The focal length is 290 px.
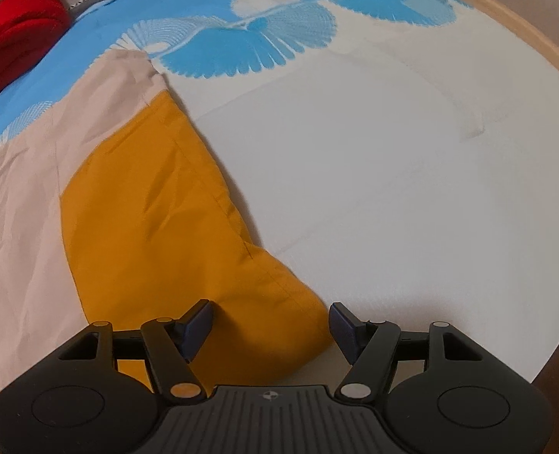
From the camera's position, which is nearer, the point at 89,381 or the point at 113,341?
the point at 89,381

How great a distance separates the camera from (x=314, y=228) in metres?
0.199

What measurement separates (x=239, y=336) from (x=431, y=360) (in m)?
0.096

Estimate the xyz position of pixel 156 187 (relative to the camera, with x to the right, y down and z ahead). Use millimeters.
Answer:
(-83, -27, 181)

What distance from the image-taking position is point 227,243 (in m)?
0.170

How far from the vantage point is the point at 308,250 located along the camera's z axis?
19.3 cm

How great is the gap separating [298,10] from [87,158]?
14.55 inches

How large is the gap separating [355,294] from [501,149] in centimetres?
21.5

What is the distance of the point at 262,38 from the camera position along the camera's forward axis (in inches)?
12.50

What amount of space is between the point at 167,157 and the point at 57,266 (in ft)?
0.411

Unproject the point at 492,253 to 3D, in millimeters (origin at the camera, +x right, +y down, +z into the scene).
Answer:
(164, 18, 178)

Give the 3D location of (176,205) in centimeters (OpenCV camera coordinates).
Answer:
(-6.6, -1.4, 17.8)

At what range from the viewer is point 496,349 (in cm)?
14.8

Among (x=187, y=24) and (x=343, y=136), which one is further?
(x=187, y=24)

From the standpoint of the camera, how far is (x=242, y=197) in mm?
216

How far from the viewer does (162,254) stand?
165 mm

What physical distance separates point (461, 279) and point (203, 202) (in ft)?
0.605

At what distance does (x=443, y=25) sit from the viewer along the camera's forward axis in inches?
12.96

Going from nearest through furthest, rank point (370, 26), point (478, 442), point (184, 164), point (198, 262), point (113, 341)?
point (478, 442)
point (113, 341)
point (198, 262)
point (184, 164)
point (370, 26)

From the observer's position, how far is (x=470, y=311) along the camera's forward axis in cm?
16.2

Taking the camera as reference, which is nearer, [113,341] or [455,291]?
[113,341]

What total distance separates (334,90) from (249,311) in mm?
224

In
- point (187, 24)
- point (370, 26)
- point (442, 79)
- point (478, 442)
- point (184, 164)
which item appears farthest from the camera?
point (187, 24)
